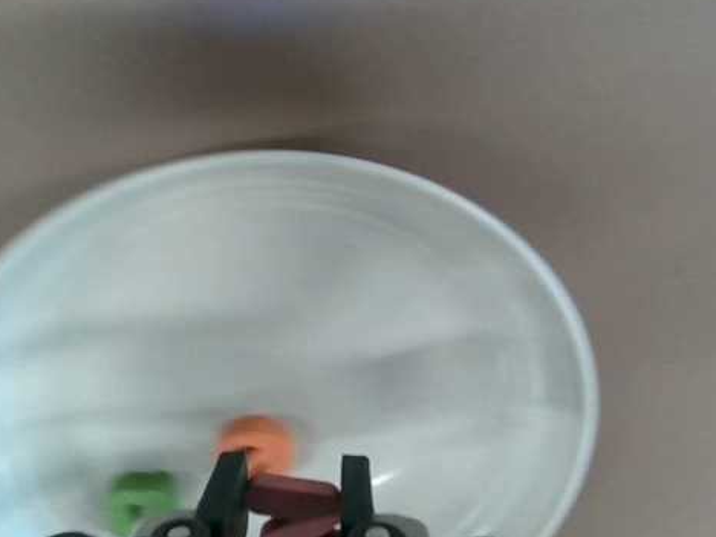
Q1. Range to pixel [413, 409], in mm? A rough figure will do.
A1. 203

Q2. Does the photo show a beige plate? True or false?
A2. true

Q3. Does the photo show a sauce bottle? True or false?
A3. false

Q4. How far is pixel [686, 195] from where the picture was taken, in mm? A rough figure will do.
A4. 186

